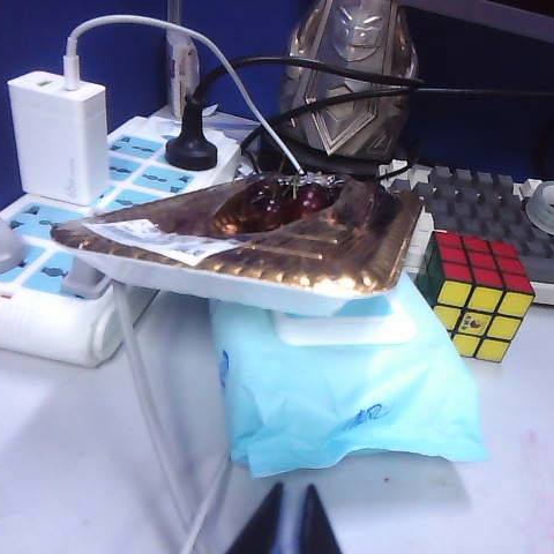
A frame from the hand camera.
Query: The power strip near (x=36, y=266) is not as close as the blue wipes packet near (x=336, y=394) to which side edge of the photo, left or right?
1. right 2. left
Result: 1. right
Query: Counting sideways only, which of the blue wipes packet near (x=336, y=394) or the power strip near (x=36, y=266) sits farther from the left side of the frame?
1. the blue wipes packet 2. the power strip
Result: 1. the blue wipes packet
